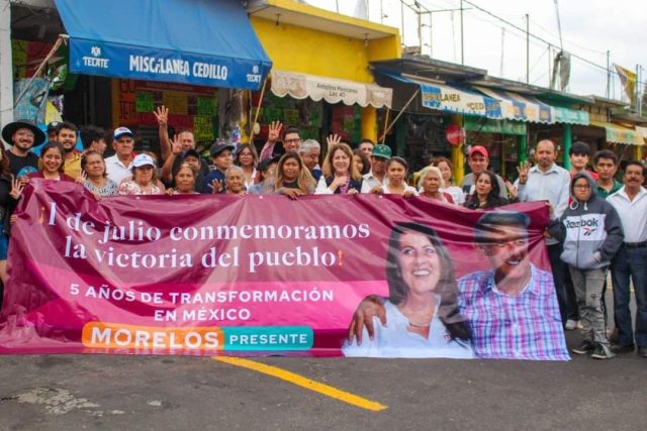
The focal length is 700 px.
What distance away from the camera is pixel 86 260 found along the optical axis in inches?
228

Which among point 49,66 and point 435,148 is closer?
point 49,66

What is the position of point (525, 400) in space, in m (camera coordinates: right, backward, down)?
(1.44, -4.98, 1.32)

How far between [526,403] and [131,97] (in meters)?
9.31

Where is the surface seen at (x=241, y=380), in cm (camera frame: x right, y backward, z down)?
(-62, -524, 124)

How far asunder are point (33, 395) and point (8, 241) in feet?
6.22

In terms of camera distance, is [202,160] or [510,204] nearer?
[510,204]

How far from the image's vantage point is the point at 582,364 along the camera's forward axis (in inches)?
234

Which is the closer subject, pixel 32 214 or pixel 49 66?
pixel 32 214

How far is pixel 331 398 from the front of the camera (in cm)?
492

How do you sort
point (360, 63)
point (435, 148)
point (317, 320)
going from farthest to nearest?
point (435, 148) → point (360, 63) → point (317, 320)

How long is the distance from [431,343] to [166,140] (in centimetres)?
406

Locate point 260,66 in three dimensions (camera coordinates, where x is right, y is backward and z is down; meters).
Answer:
(-1.04, -11.52, -2.47)

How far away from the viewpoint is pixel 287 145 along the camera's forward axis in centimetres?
802

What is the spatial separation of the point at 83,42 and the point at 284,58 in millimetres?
4967

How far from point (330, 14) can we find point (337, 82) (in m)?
1.48

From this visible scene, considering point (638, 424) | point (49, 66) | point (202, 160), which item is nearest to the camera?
point (638, 424)

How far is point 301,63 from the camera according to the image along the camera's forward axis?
1389 centimetres

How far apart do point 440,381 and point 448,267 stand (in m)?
1.02

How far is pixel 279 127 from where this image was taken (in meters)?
8.41

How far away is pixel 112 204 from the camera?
6012 mm

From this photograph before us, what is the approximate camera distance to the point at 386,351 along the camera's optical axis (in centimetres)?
563

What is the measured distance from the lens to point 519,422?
455 centimetres
